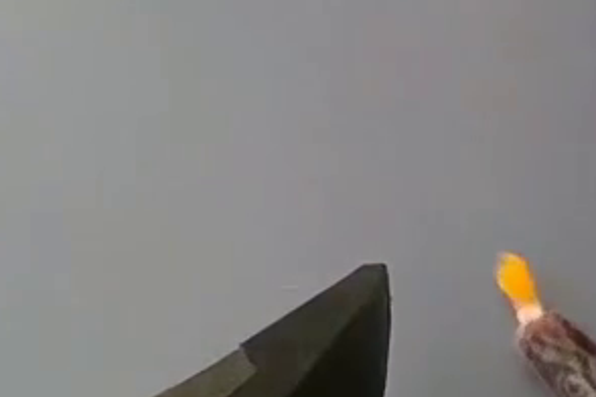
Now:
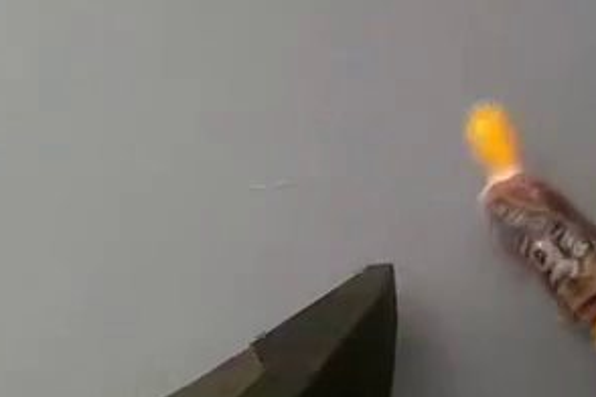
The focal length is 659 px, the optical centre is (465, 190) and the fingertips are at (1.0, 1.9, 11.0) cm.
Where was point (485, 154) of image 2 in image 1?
[513, 292]
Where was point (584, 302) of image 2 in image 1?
out of view
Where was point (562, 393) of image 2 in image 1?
out of view
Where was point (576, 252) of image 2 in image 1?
out of view
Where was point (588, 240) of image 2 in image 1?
out of view
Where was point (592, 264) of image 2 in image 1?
out of view
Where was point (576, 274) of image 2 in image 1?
out of view
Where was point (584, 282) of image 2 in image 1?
out of view
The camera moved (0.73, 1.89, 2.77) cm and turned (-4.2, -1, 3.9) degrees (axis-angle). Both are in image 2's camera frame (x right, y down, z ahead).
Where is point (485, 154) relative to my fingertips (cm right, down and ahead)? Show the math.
Match in image 1: (513, 292)
Lens distortion: small
Without the rotation = (513, 292) rotated by (4.2, 1, -3.9) degrees = (529, 239)
Disparity in y = 239 - 154 = 85 px
Pixels from centre = 239 - 190 = 49 px
Depth = (focal length · move down - pixels from centre · move ahead) / disparity = (659 · 1.89 - 49 · 2.77) / 85 = (1245.51 - 135.73) / 85 = 1109.78 / 85 = 13.1 cm
Right of the camera = (x - centre x) · depth / focal length = (485 - 465) · 13.1 / 659 = 0.4 cm
Down from the camera = (y - centre y) · depth / focal length = (154 - 190) · 13.1 / 659 = -0.7 cm
From the fingertips = (right, down, depth) - fingertips = (0.4, -0.7, 13.1) - (1.0, 1.9, 11.0) = (-0.6, -2.6, 2.1) cm
Would the fingertips close on that exact spot? no
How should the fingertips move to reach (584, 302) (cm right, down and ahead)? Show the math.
Match in image 1: out of view, so can't triangulate
Depth ≈ 10.3 cm
Right of the camera = (x - centre x) · depth / focal length = (584 - 465) · 10.3 / 659 = 1.9 cm
Down from the camera = (y - centre y) · depth / focal length = (302 - 190) · 10.3 / 659 = 1.8 cm
From the fingertips = (right, down, depth) - fingertips = (1.9, 1.8, 10.3) - (1.0, 1.9, 11.0) = (0.9, -0.1, -0.7) cm
Would the fingertips close on that exact spot? yes
